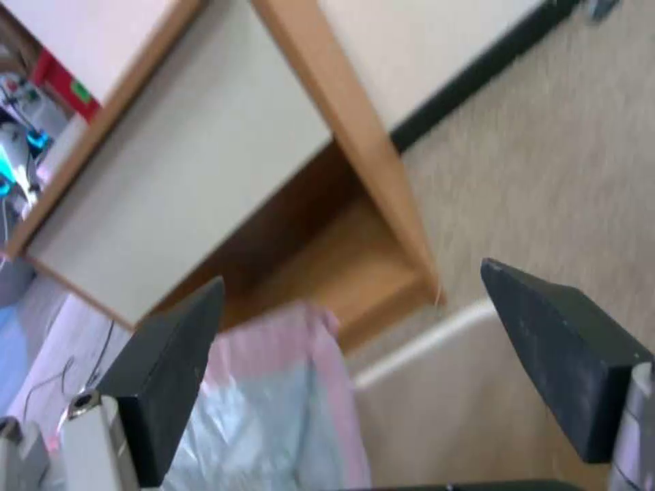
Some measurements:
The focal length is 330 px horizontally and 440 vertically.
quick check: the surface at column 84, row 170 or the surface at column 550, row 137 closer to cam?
the surface at column 84, row 170
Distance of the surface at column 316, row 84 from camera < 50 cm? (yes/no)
yes
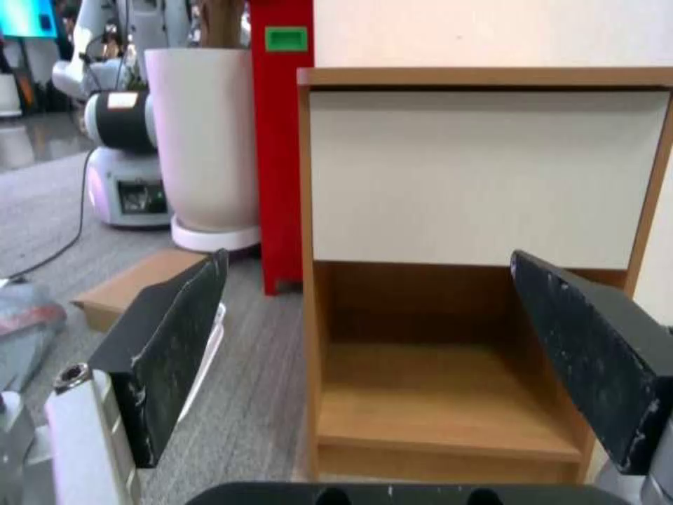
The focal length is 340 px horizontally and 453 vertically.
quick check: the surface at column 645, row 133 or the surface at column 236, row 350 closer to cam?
the surface at column 645, row 133
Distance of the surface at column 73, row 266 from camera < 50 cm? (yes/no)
no
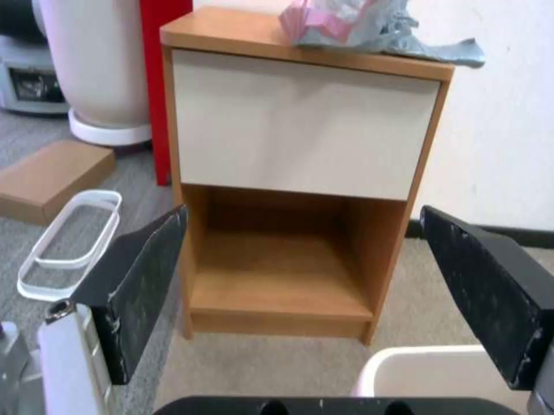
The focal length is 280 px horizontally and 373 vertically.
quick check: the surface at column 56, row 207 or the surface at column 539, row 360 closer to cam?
the surface at column 539, row 360
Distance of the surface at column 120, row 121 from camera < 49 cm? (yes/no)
no
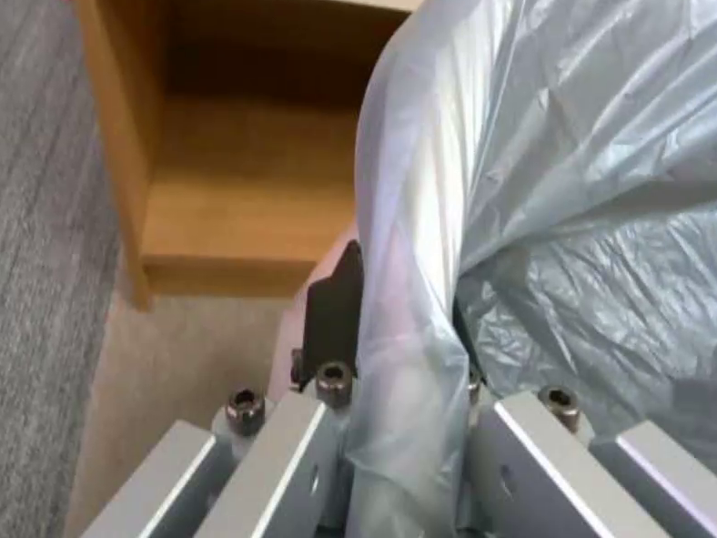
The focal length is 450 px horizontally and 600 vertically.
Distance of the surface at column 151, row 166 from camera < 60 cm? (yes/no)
yes
